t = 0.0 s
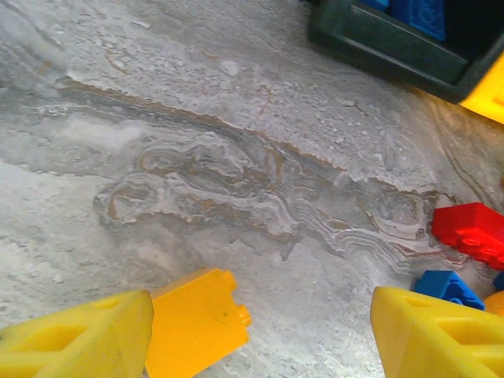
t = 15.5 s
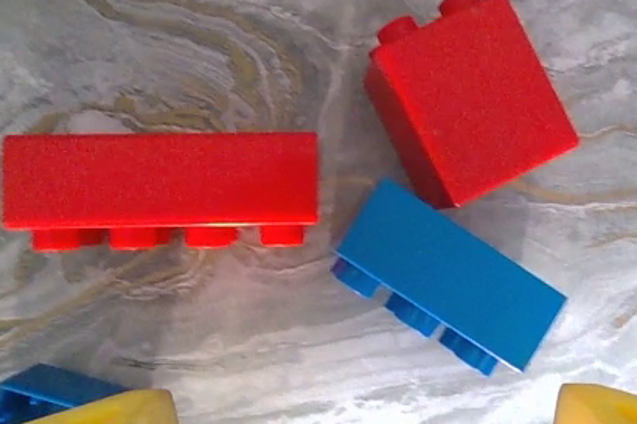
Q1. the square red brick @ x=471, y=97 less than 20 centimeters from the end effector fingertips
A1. yes

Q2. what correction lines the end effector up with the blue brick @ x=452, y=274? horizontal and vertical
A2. Adjust 1.9 centimeters right and 0.1 centimeters up.

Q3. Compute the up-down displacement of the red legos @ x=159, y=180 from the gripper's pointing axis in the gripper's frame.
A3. Around 2.0 centimeters up, I think.

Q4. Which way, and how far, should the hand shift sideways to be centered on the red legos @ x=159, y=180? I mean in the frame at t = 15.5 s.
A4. It's 4.1 centimeters left.

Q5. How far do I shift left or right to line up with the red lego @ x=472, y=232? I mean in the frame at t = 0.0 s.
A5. 13.1 centimeters right.

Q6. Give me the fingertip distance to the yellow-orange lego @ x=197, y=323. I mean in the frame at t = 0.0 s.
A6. Around 3.9 centimeters to the yellow-orange lego @ x=197, y=323.

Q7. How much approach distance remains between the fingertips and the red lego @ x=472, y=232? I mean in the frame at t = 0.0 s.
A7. 9.0 centimeters in the pointing direction.

